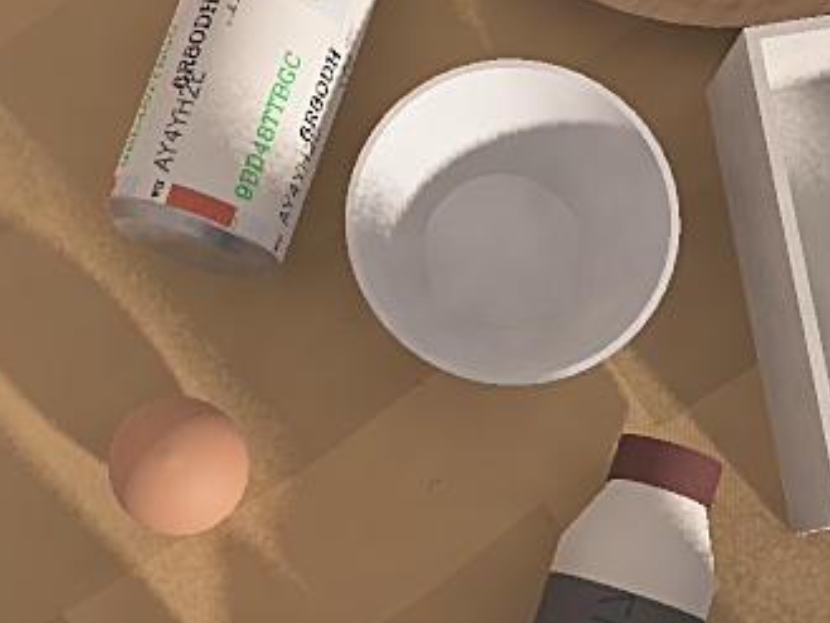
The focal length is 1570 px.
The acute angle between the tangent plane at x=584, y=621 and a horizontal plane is 31 degrees.
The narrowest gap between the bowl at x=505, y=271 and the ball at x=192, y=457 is 5.2 centimetres.
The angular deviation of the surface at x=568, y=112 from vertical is 26 degrees.
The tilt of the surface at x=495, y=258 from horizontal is 0 degrees.
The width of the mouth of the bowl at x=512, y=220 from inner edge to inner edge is 8.8 centimetres.
